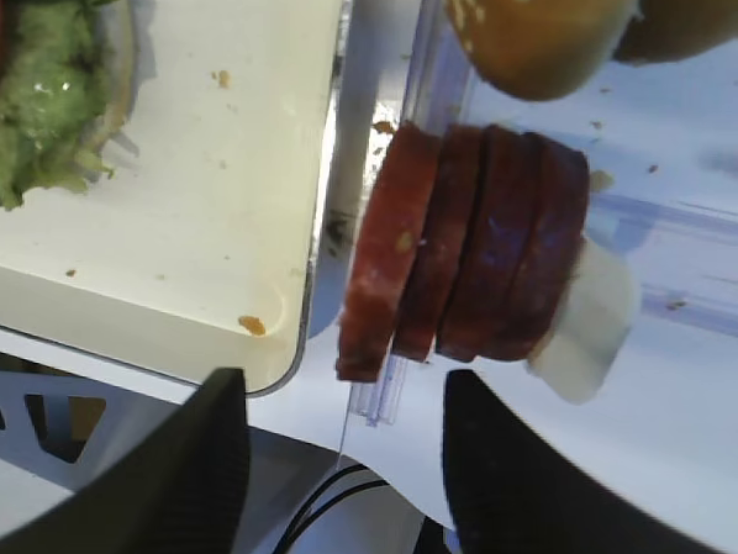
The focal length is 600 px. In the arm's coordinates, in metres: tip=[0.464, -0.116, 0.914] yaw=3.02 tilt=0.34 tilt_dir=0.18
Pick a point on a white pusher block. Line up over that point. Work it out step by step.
White pusher block: pixel (590, 318)
Spot straight below the gripper: (367, 368)
Error right in the picture ≈ 0.044 m
Error up in the picture ≈ 0.007 m
Picture right, in the arm's axes = (cos(yaw), sin(yaw)) = (cos(3.02), sin(3.02)) = (-0.993, 0.121)
Picture up, in the arm's axes = (-sin(yaw), cos(yaw)) = (-0.121, -0.993)
Move = error right × picture right + error up × picture up = 0.044 × (-0.993, 0.121) + 0.007 × (-0.121, -0.993) = (-0.045, -0.002) m
Goal = tip + move = (0.464, -0.116) + (-0.045, -0.002) = (0.419, -0.118) m
Length of the move = √((-0.045)² + (-0.002)²) = 0.045 m
Lined up before the move (within 0.02 m)? 0.045 ≥ 0.02, so no
